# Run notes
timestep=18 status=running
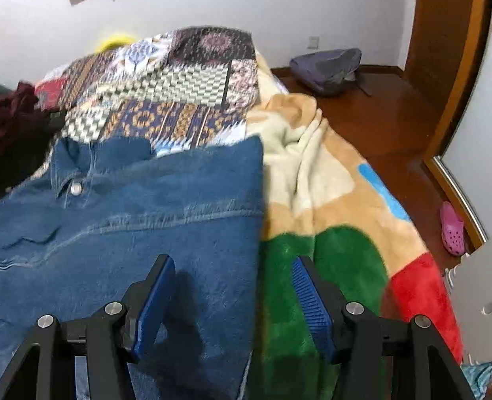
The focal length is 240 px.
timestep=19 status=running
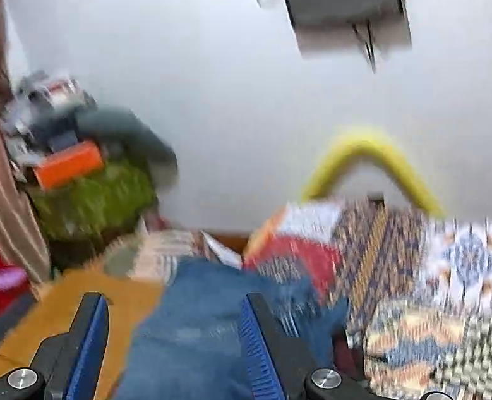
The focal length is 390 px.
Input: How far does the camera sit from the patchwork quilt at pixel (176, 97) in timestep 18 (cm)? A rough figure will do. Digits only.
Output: 47
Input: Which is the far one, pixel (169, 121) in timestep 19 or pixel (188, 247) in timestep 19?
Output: pixel (169, 121) in timestep 19
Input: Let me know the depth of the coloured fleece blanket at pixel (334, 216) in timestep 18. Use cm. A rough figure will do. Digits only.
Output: 22
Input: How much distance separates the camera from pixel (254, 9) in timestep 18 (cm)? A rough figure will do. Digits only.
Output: 113
